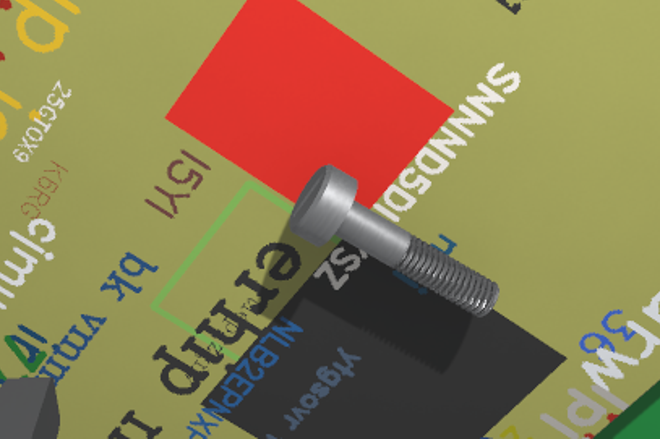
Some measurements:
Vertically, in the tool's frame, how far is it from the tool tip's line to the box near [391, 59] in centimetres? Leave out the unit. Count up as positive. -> 1.2
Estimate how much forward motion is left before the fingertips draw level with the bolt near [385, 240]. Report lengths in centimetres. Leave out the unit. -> 6.4
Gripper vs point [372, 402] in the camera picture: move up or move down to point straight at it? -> down
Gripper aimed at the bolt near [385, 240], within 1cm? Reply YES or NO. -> NO
